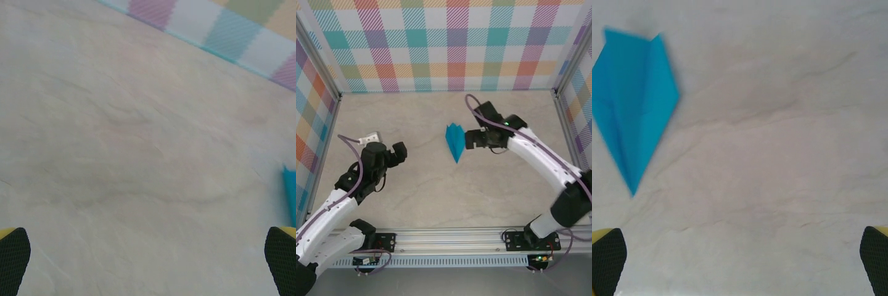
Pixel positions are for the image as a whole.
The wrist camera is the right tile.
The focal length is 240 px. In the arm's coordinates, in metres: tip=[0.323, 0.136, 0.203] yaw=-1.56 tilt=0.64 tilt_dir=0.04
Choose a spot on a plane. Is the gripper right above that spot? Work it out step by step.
Plane: at (631, 105)
Spot straight below the gripper: (745, 209)
Gap right in the image ≈ -0.135 m
Gap up in the image ≈ 0.123 m
Image right, in the arm's axes = (cos(yaw), sin(yaw)) = (cos(-1.56), sin(-1.56)) = (0.011, -1.000)
Image up, in the arm's axes = (-sin(yaw), cos(yaw)) = (1.000, 0.011)
Move = gap right * image right + gap up * image up = -0.135 * (0.011, -1.000) + 0.123 * (1.000, 0.011) = (0.122, 0.136) m
New position = tip + move = (0.323, 0.136) + (0.122, 0.136) = (0.445, 0.272) m
Distance to move = sqrt(0.122^2 + 0.136^2) = 0.183 m
Lined up (within 0.02 m)? 0.183 >= 0.02, so no
